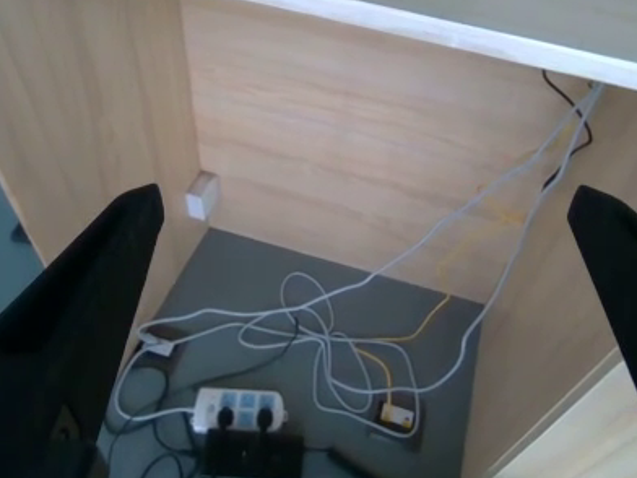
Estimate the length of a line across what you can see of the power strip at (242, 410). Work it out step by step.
Real size ~ 17.5 cm
Edge pixels: (194, 410), (285, 410)
Apparent size = 285 - 194 = 91 px
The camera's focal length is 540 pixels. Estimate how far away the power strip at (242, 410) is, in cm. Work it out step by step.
Distance from the camera = focal length * real size / apparent size = 540 * 17.5 / 91 = 103.8 cm
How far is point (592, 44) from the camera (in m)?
0.346
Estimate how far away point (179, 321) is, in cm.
117.1
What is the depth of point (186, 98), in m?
1.021
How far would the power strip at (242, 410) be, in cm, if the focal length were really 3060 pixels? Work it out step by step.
Distance from the camera = focal length * real size / apparent size = 3060 * 17.5 / 91 = 588.5 cm
